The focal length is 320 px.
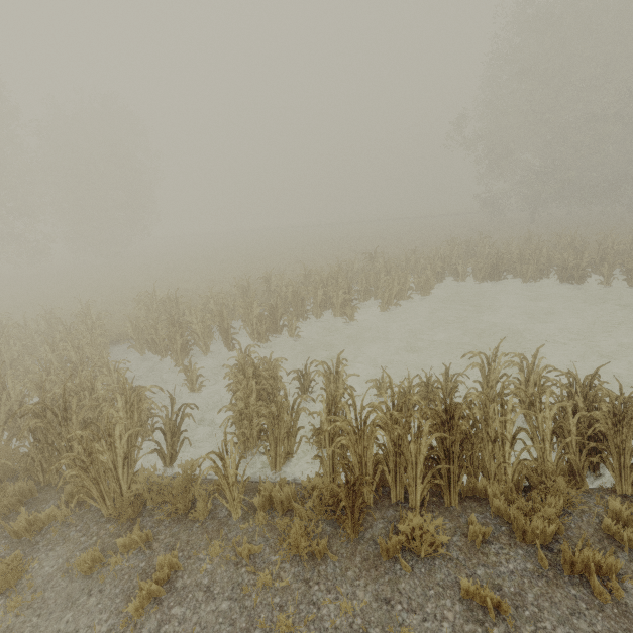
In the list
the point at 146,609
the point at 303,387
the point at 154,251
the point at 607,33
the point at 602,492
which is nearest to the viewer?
the point at 146,609

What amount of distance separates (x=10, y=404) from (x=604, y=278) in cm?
2104

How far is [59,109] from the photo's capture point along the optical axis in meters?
33.2

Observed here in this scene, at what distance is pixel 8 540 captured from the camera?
503cm

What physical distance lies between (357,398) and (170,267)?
24080 mm

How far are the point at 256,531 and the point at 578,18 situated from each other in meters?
34.0

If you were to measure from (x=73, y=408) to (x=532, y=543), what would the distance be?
7434mm

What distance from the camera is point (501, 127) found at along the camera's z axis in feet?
96.1

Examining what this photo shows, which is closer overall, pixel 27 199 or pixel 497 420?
pixel 497 420

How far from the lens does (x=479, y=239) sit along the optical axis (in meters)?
19.6

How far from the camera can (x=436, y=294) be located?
54.1 feet

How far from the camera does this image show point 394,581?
400 centimetres

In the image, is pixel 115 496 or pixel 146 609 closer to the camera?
pixel 146 609

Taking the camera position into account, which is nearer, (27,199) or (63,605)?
(63,605)

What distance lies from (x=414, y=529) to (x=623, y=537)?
2.59 metres

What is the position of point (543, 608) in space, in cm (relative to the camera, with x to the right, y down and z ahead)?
(255, 327, 362)

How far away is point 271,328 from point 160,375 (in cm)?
407

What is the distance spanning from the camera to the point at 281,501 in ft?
16.4

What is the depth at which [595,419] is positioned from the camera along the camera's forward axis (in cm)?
545

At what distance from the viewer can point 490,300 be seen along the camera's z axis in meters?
15.4

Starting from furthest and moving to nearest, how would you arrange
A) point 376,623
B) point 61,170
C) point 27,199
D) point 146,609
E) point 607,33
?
point 61,170
point 27,199
point 607,33
point 146,609
point 376,623
